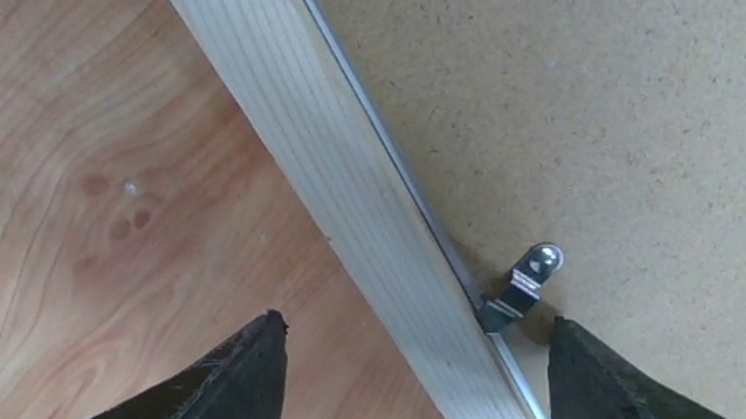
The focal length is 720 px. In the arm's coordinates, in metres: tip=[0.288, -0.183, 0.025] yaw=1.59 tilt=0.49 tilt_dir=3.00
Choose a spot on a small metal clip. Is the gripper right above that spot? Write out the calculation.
Small metal clip: pixel (503, 308)
Going straight down, the gripper lands at: (414, 332)
Gap right in the image ≈ 0.019 m
Gap up in the image ≈ 0.005 m
Image right, in the arm's axes = (cos(yaw), sin(yaw)) = (cos(1.59), sin(1.59)) = (-0.019, 1.000)
Image up, in the arm's axes = (-sin(yaw), cos(yaw)) = (-1.000, -0.019)
Move = gap right × image right + gap up × image up = 0.019 × (-0.019, 1.000) + 0.005 × (-1.000, -0.019) = (-0.005, 0.019) m
New position = tip + move = (0.288, -0.183) + (-0.005, 0.019) = (0.283, -0.164) m
Distance to move = √((-0.005)² + 0.019²) = 0.01965 m
Lined up (within 0.02 m)? 0.01965 < 0.02, so yes
